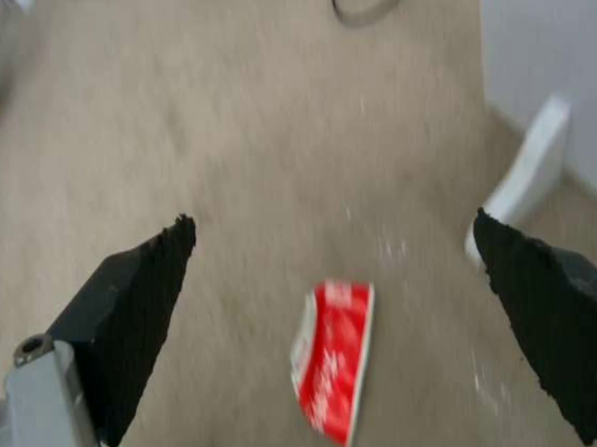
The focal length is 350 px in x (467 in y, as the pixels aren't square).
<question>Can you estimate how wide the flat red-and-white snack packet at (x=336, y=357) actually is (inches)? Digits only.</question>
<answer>3.9</answer>
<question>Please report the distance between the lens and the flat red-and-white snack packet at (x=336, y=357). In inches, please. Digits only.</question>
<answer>18.0</answer>
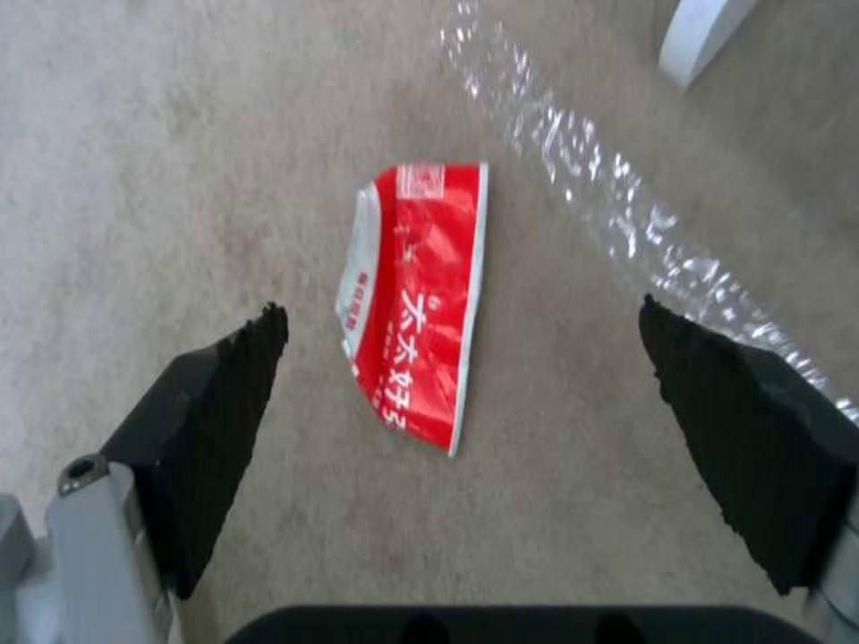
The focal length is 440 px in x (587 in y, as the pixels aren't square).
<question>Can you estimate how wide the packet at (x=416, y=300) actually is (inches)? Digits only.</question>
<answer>3.7</answer>
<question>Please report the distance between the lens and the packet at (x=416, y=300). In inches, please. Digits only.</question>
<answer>12.5</answer>
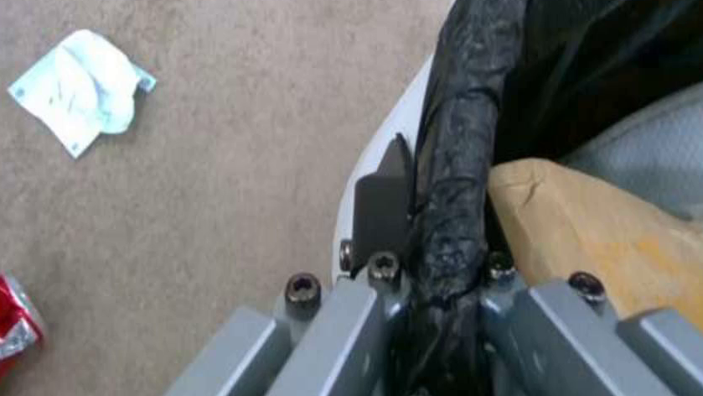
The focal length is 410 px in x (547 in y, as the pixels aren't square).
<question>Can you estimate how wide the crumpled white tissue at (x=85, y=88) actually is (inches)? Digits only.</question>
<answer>4.3</answer>
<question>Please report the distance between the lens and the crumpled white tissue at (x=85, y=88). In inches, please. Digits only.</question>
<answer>16.9</answer>
